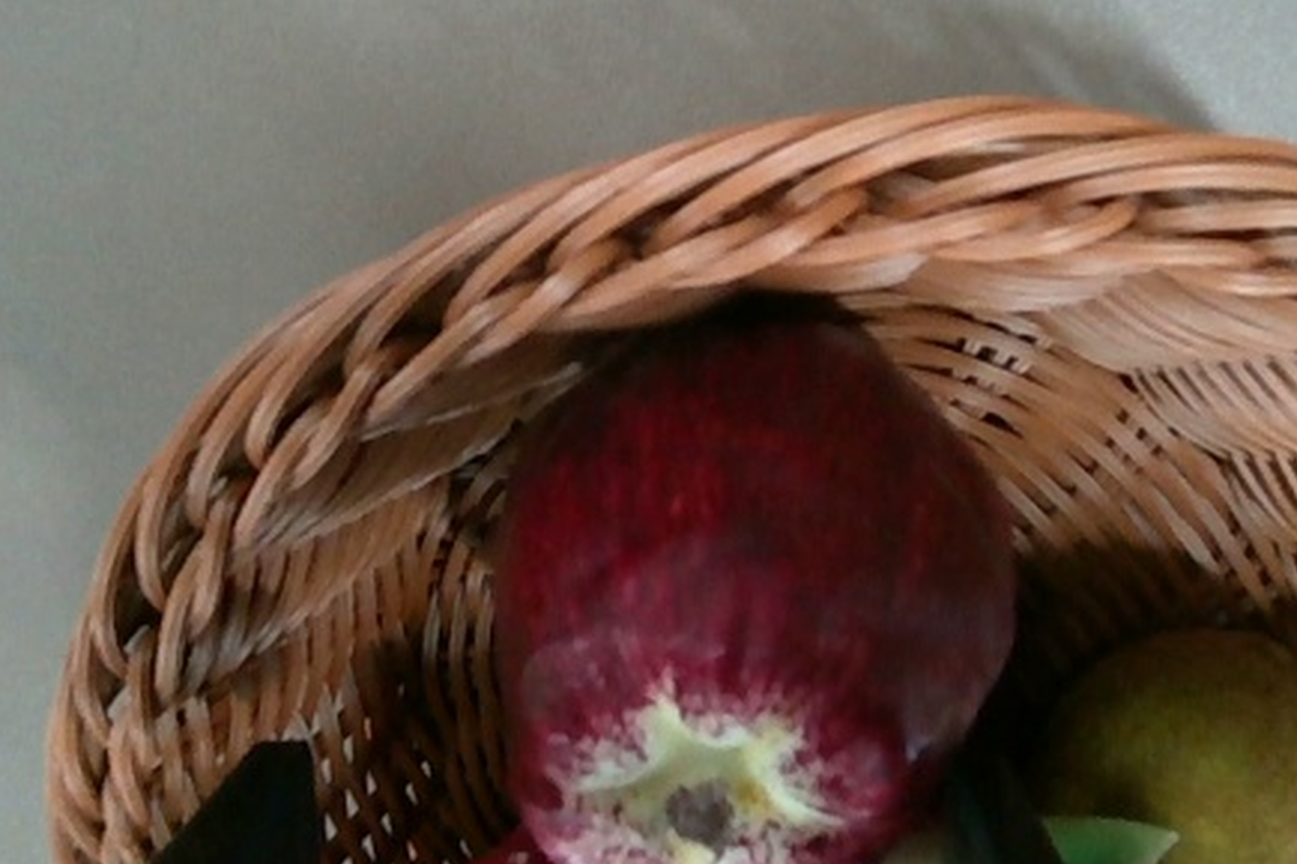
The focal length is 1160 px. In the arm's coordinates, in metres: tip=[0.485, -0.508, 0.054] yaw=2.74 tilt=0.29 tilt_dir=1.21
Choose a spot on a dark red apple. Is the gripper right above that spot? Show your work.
Dark red apple: at (760, 557)
Going straight down, the gripper lands at: (640, 591)
Error right in the picture ≈ 0.018 m
Error up in the picture ≈ 0.055 m
Picture right, in the arm's axes = (cos(yaw), sin(yaw)) = (cos(2.74), sin(2.74)) = (-0.920, 0.391)
Picture up, in the arm's axes = (-sin(yaw), cos(yaw)) = (-0.391, -0.920)
Move = error right * picture right + error up * picture up = 0.018 * (-0.920, 0.391) + 0.055 * (-0.391, -0.920) = (-0.038, -0.044) m
New position = tip + move = (0.485, -0.508) + (-0.038, -0.044) = (0.447, -0.552) m
Distance to move = sqrt((-0.038)^2 + (-0.044)^2) = 0.058 m
Lined up (within 0.02 m)? 0.058 >= 0.02, so no
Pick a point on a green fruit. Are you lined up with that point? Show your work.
Green fruit: at (1211, 736)
Going straight down, the gripper lands at: (640, 591)
Error right in the picture ≈ 0.088 m
Error up in the picture ≈ 0.004 m
Picture right, in the arm's axes = (cos(yaw), sin(yaw)) = (cos(2.74), sin(2.74)) = (-0.920, 0.391)
Picture up, in the arm's axes = (-sin(yaw), cos(yaw)) = (-0.391, -0.920)
Move = error right * picture right + error up * picture up = 0.088 * (-0.920, 0.391) + 0.004 * (-0.391, -0.920) = (-0.083, 0.031) m
New position = tip + move = (0.485, -0.508) + (-0.083, 0.031) = (0.402, -0.477) m
Distance to move = sqrt((-0.083)^2 + 0.031^2) = 0.089 m
Lined up (within 0.02 m)? 0.089 >= 0.02, so no
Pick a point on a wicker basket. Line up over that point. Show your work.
Wicker basket: at (1259, 393)
Going straight down, the gripper lands at: (640, 591)
Error right in the picture ≈ 0.092 m
Error up in the picture ≈ 0.055 m
Picture right, in the arm's axes = (cos(yaw), sin(yaw)) = (cos(2.74), sin(2.74)) = (-0.920, 0.391)
Picture up, in the arm's axes = (-sin(yaw), cos(yaw)) = (-0.391, -0.920)
Move = error right * picture right + error up * picture up = 0.092 * (-0.920, 0.391) + 0.055 * (-0.391, -0.920) = (-0.106, -0.015) m
New position = tip + move = (0.485, -0.508) + (-0.106, -0.015) = (0.379, -0.523) m
Distance to move = sqrt((-0.106)^2 + (-0.015)^2) = 0.107 m
Lined up before moving (within 0.02 m)? 0.107 >= 0.02, so no
